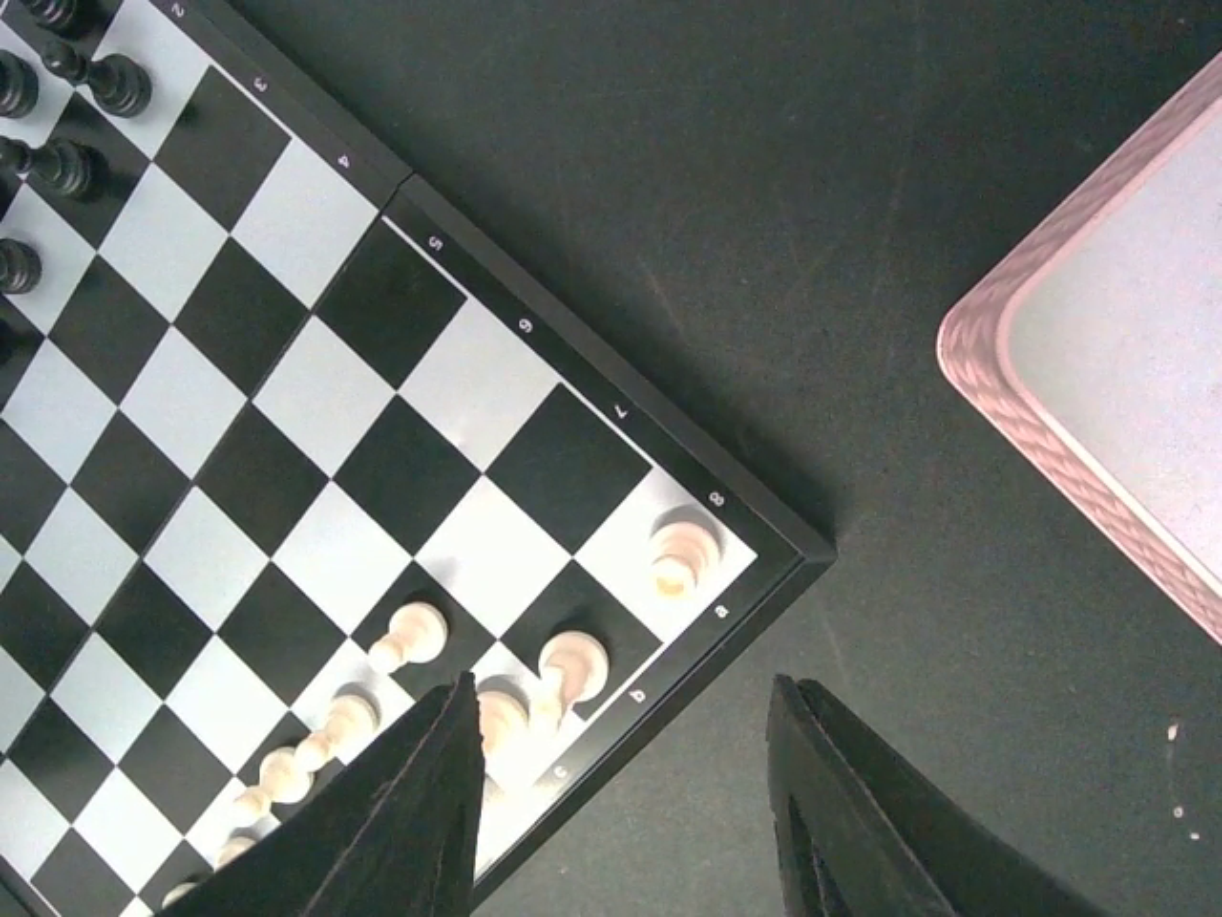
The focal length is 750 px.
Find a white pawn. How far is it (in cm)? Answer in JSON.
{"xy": [417, 635], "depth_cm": 19.3}
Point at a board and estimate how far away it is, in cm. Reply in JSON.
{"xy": [298, 411], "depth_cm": 20.3}
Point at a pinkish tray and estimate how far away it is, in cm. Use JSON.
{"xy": [1083, 344], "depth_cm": 17.0}
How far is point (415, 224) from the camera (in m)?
0.189
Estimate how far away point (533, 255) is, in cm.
19.9
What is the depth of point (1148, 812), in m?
0.182
